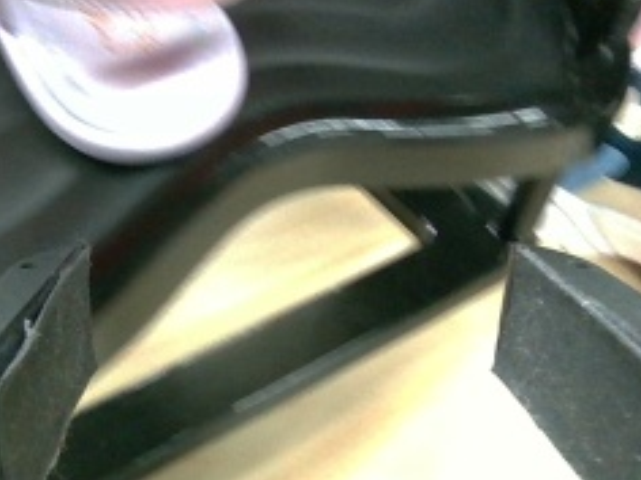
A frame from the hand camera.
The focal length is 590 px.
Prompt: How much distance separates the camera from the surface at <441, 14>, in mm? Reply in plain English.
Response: From where the picture was taken, the surface at <441, 14> is about 195 millimeters away.

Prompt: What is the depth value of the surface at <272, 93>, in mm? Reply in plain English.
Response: From the viewpoint of this photo, the surface at <272, 93> is 151 millimeters away.

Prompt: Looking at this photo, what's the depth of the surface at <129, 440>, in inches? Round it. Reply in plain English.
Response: The surface at <129, 440> sits 7 inches from the camera.

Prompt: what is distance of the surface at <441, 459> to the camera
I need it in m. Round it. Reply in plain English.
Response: The camera is separated from the surface at <441, 459> by 0.21 meters.

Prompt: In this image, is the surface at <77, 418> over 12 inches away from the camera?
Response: no

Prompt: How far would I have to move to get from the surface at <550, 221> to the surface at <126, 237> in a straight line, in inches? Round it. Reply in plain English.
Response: The 3D distance between the surface at <550, 221> and the surface at <126, 237> comes to 9 inches.

